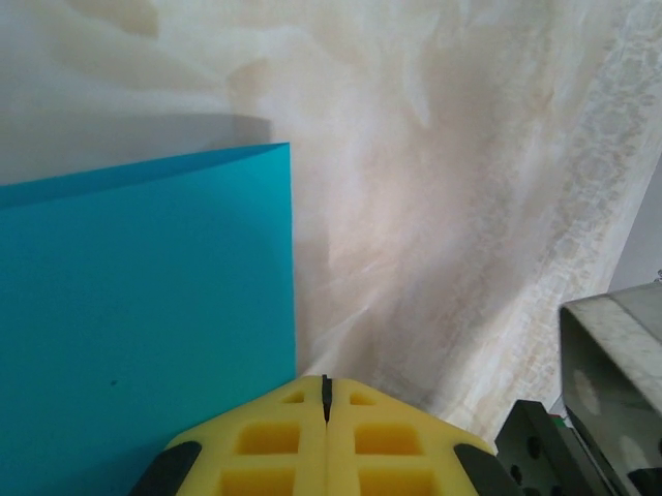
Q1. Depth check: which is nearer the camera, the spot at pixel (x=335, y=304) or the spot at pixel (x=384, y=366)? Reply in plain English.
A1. Between the spot at pixel (x=335, y=304) and the spot at pixel (x=384, y=366), the one that comes first in depth is the spot at pixel (x=335, y=304).

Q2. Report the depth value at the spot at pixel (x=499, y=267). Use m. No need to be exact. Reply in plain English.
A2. The camera is separated from the spot at pixel (x=499, y=267) by 0.18 m.

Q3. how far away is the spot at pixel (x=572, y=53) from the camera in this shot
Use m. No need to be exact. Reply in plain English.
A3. The spot at pixel (x=572, y=53) appears at a camera distance of 0.16 m.

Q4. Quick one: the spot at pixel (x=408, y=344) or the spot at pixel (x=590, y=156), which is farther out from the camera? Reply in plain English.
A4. Ranking the spot at pixel (x=590, y=156) and the spot at pixel (x=408, y=344) by depth, the farther comes out as the spot at pixel (x=590, y=156).

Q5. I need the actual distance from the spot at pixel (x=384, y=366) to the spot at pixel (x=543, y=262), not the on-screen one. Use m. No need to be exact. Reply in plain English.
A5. A string stretched from the spot at pixel (x=384, y=366) to the spot at pixel (x=543, y=262) would measure 0.15 m.

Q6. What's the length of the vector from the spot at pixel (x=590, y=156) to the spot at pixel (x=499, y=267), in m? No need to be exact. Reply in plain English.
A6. Between the spot at pixel (x=590, y=156) and the spot at pixel (x=499, y=267), the distance is 0.11 m.

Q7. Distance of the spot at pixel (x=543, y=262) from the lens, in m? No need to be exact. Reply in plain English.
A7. The spot at pixel (x=543, y=262) has a depth from the camera of 0.23 m.

